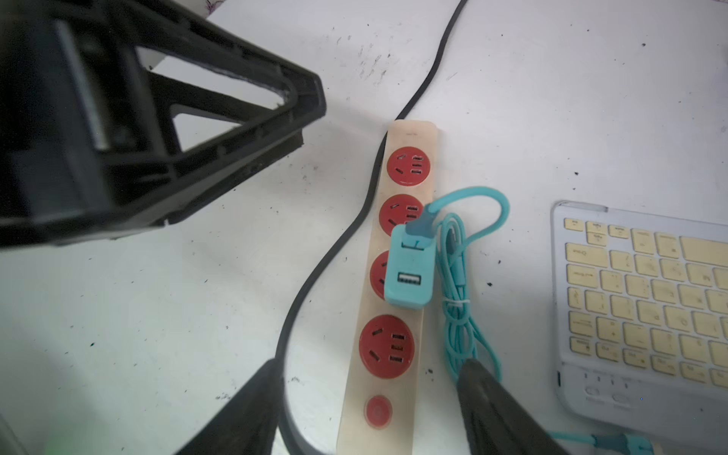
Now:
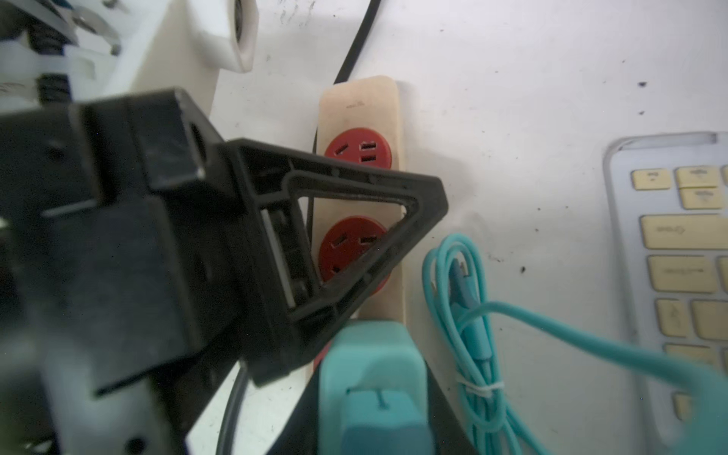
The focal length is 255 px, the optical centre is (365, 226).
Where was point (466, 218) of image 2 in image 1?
[469, 226]
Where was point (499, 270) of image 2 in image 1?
[485, 259]
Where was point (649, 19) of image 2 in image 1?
[584, 139]
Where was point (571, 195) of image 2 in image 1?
[531, 225]
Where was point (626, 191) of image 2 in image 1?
[560, 228]
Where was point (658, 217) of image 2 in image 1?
[574, 244]
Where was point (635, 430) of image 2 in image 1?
[549, 356]
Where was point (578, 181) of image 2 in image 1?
[536, 217]
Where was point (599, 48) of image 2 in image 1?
[556, 148]
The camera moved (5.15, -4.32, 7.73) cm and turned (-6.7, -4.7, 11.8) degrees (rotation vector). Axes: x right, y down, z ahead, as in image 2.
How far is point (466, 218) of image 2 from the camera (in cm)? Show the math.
Same point in image 1: (469, 226)
Lens distortion: small
Without the rotation = (469, 226) rotated by (6.7, 4.7, -11.8) degrees = (490, 171)
Parallax in y = 171 − 218 = -47 px
Pixels from centre = 171 − 226 = -55 px
Depth = (focal length × move down − pixels from centre × move ahead) ÷ parallax = (255 × (-4.32) − (-55) × 7.73) ÷ (-47) = (-1101.6 − (-425.15)) ÷ (-47) = -676.45 ÷ (-47) = 14.4 cm
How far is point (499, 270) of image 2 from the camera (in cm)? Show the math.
Same point in image 1: (485, 259)
Lens distortion: small
Without the rotation = (485, 259) rotated by (6.7, 4.7, -11.8) degrees = (513, 202)
Parallax in y = 202 − 270 = -68 px
Pixels from centre = 202 − 226 = -24 px
Depth = (focal length × move down − pixels from centre × move ahead) ÷ parallax = (255 × (-4.32) − (-24) × 7.73) ÷ (-68) = (-1101.6 − (-185.52)) ÷ (-68) = -916.08 ÷ (-68) = 13.5 cm
